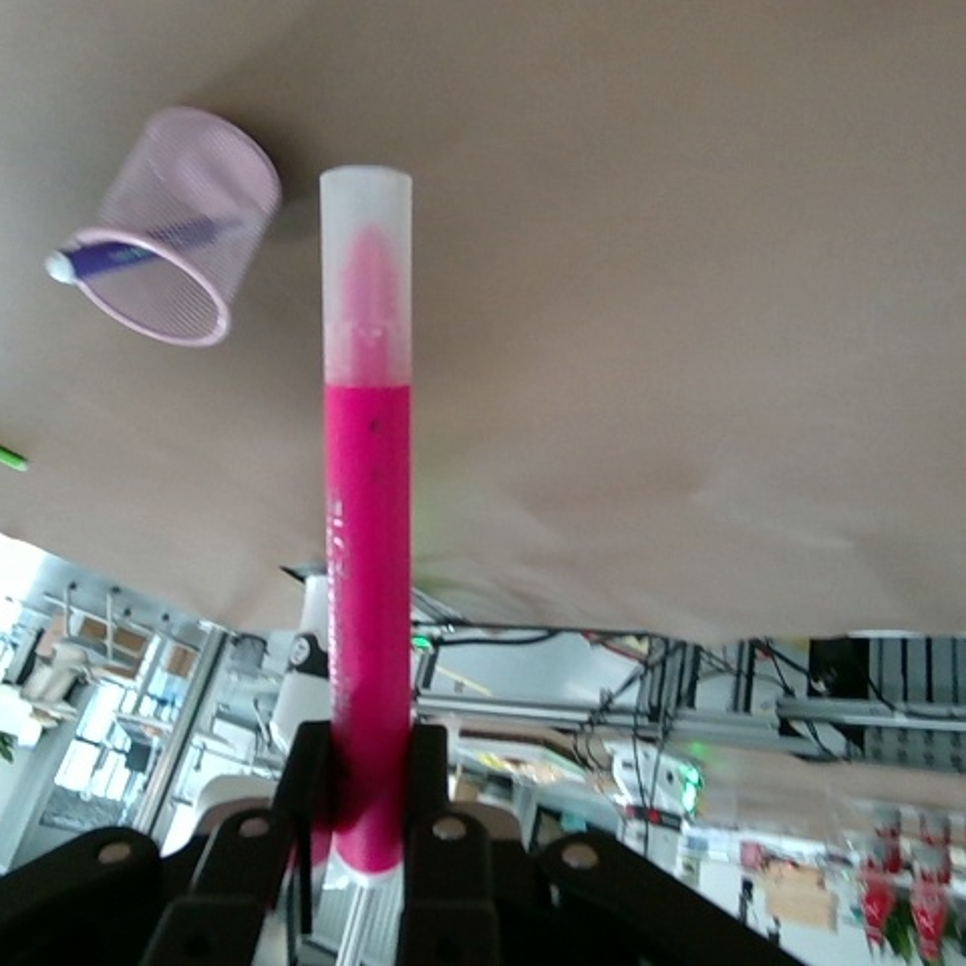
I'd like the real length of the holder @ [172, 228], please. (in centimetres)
I'd put the holder @ [172, 228] at 13 centimetres.

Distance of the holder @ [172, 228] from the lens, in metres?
I'd estimate 0.40 metres.

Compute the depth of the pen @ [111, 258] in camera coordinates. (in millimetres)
410 millimetres.

